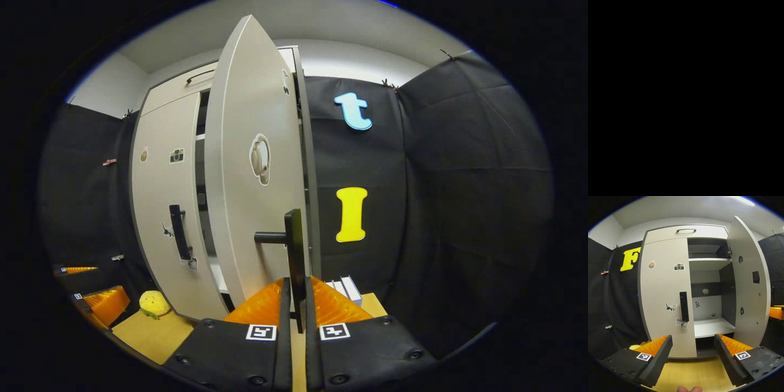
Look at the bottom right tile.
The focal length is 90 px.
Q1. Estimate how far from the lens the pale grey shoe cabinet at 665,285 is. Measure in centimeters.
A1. about 41.0 cm

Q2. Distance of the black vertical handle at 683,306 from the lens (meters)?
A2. about 0.375 m

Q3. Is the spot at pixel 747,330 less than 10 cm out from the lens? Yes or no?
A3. no

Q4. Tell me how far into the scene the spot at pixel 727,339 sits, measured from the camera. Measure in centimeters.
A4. about 10.5 cm

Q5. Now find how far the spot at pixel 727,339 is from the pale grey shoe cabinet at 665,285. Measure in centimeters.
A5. about 36.5 cm

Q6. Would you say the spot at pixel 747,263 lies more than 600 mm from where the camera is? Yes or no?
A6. no

